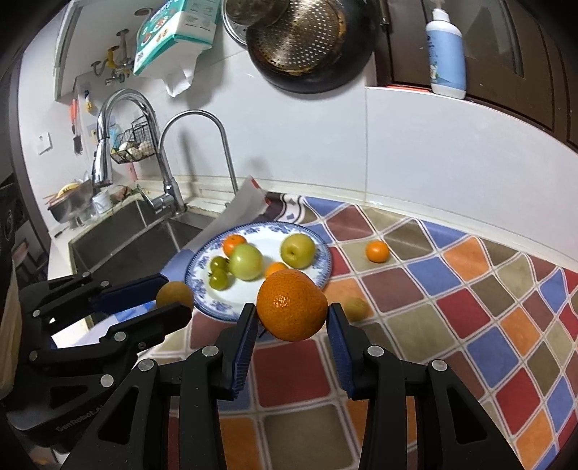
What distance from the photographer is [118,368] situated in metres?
0.068

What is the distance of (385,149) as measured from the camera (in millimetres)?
308

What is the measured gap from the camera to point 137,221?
2.000 ft

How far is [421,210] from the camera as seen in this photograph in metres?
0.327

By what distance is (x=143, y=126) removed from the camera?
0.609 metres

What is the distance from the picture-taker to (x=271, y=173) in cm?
45.6

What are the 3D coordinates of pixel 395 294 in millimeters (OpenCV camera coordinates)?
(132, 59, 261)

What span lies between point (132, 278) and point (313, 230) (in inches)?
15.33

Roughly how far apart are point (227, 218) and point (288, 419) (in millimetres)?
335

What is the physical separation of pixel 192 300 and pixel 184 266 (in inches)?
9.57

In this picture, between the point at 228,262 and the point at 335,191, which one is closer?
the point at 228,262

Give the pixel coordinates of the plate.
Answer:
[318,239]

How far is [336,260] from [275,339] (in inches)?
5.95

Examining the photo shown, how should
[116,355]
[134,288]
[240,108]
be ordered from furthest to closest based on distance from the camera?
[240,108]
[134,288]
[116,355]

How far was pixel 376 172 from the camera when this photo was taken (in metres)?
0.339

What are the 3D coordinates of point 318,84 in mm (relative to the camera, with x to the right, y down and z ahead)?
(42, -257, 277)

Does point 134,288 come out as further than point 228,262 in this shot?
No

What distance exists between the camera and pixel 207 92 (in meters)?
0.403
